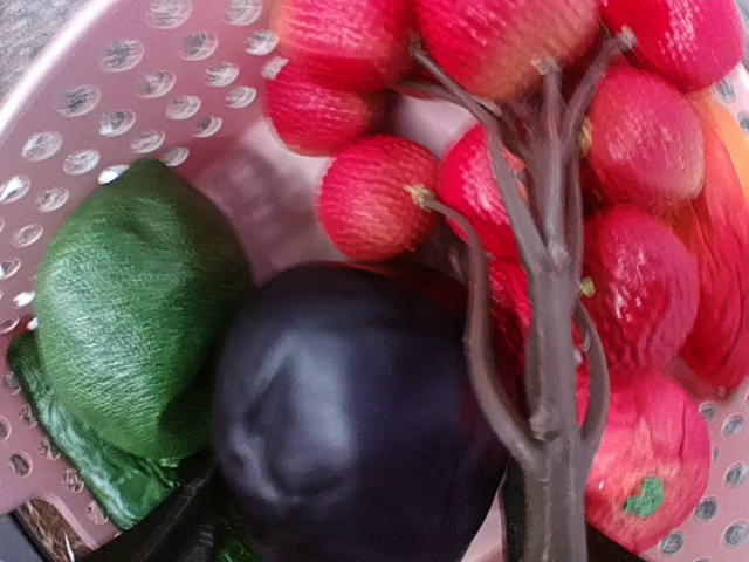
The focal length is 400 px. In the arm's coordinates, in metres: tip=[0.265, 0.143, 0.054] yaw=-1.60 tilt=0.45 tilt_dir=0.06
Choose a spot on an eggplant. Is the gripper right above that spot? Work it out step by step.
Eggplant: at (351, 433)
Going straight down, the gripper lands at: (364, 485)
Error right in the picture ≈ -0.002 m
Error up in the picture ≈ 0.025 m
Picture right, in the arm's axes = (cos(yaw), sin(yaw)) = (cos(-1.60), sin(-1.60)) = (-0.029, -1.000)
Picture up, in the arm's axes = (-sin(yaw), cos(yaw)) = (1.000, -0.029)
Move = error right × picture right + error up × picture up = -0.002 × (-0.029, -1.000) + 0.025 × (1.000, -0.029) = (0.025, 0.001) m
New position = tip + move = (0.265, 0.143) + (0.025, 0.001) = (0.290, 0.144) m
Distance to move = √(0.025² + 0.001²) = 0.025 m
Lined up (within 0.02 m)? 0.025 ≥ 0.02, so no
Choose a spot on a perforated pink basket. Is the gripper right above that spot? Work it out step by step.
Perforated pink basket: at (105, 82)
Going straight down, the gripper lands at: (364, 485)
Error right in the picture ≈ -0.059 m
Error up in the picture ≈ 0.098 m
Picture right, in the arm's axes = (cos(yaw), sin(yaw)) = (cos(-1.60), sin(-1.60)) = (-0.029, -1.000)
Picture up, in the arm's axes = (-sin(yaw), cos(yaw)) = (1.000, -0.029)
Move = error right × picture right + error up × picture up = -0.059 × (-0.029, -1.000) + 0.098 × (1.000, -0.029) = (0.100, 0.056) m
New position = tip + move = (0.265, 0.143) + (0.100, 0.056) = (0.365, 0.199) m
Distance to move = √(0.100² + 0.056²) = 0.115 m
Lined up (within 0.02 m)? 0.115 ≥ 0.02, so no
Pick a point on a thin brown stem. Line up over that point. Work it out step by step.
Thin brown stem: at (544, 316)
Going straight down, the gripper lands at: (364, 485)
Error right in the picture ≈ 0.027 m
Error up in the picture ≈ 0.047 m
Picture right, in the arm's axes = (cos(yaw), sin(yaw)) = (cos(-1.60), sin(-1.60)) = (-0.029, -1.000)
Picture up, in the arm's axes = (-sin(yaw), cos(yaw)) = (1.000, -0.029)
Move = error right × picture right + error up × picture up = 0.027 × (-0.029, -1.000) + 0.047 × (1.000, -0.029) = (0.046, -0.028) m
New position = tip + move = (0.265, 0.143) + (0.046, -0.028) = (0.311, 0.115) m
Distance to move = √(0.046² + (-0.028)²) = 0.054 m
Lined up to begin with (within 0.02 m)? 0.054 ≥ 0.02, so no
